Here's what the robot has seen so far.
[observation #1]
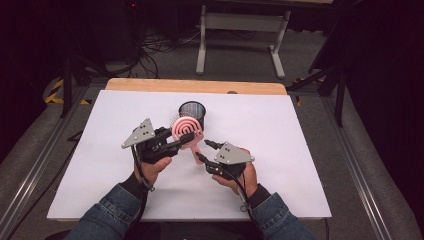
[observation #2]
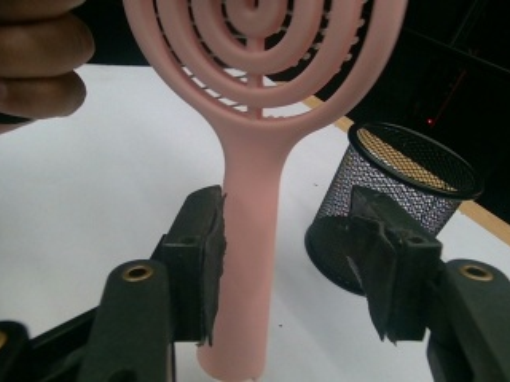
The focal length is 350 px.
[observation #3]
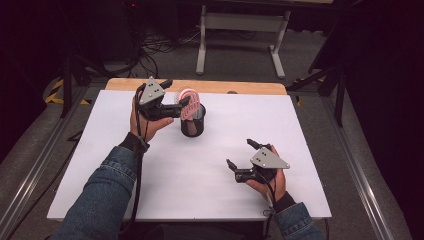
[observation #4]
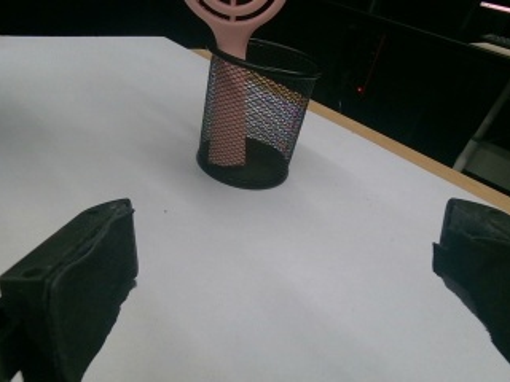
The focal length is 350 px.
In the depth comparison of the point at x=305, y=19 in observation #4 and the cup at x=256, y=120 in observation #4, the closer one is the cup at x=256, y=120 in observation #4.
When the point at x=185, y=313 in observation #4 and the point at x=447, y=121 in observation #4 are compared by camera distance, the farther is the point at x=447, y=121 in observation #4.
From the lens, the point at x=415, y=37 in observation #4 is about 103.4 cm away.
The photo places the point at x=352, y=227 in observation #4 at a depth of 27.1 cm.
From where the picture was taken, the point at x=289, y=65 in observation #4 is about 28.7 cm away.
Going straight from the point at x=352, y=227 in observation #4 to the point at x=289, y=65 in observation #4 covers 14.2 cm.
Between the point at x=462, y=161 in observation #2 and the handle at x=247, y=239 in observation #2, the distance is 19.1 cm.
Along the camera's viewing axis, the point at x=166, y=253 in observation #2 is 6.9 cm out.
